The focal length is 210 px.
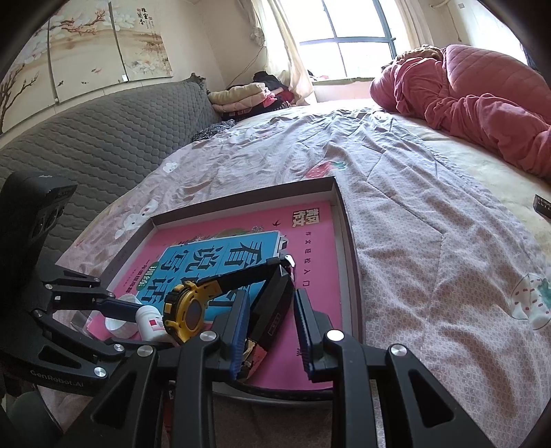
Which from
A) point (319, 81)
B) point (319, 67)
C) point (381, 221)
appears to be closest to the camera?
point (381, 221)

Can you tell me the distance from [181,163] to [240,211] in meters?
0.607

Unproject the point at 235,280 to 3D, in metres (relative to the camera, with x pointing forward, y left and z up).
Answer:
(0.161, 0.029, -0.030)

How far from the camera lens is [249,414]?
97mm

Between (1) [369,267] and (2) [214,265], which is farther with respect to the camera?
(2) [214,265]

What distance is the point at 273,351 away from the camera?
0.411 ft

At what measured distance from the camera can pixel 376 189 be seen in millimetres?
252

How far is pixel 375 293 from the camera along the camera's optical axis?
136 millimetres

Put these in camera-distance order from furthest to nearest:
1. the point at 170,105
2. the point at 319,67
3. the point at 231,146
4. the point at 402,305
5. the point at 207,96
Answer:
1. the point at 319,67
2. the point at 207,96
3. the point at 170,105
4. the point at 231,146
5. the point at 402,305

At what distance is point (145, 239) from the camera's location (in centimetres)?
30.7

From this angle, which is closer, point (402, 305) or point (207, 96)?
point (402, 305)

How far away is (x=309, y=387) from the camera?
9.9 centimetres

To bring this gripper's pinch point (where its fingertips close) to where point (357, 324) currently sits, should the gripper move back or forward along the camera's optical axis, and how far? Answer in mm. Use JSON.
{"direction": "back", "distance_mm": 26}

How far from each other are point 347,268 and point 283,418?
0.378ft

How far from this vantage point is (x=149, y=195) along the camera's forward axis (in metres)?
0.512

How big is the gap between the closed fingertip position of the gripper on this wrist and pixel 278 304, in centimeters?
0.9

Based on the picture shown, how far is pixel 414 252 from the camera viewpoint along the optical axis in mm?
158

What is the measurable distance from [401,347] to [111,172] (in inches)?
42.47

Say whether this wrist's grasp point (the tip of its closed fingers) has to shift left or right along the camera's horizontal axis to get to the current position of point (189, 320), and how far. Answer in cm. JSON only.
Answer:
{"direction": "left", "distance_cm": 6.1}

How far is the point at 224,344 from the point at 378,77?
1.136m

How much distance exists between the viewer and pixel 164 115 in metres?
1.038

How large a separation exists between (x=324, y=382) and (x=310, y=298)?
0.213ft

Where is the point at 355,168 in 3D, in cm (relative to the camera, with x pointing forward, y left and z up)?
(30.4, -13.1, 11.6)

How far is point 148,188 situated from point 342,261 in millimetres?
611

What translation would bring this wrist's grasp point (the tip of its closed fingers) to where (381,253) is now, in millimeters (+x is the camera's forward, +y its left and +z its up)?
(39, -93, 26)

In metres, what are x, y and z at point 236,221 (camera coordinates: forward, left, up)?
(0.277, 0.049, 0.026)

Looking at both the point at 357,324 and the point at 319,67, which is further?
the point at 319,67
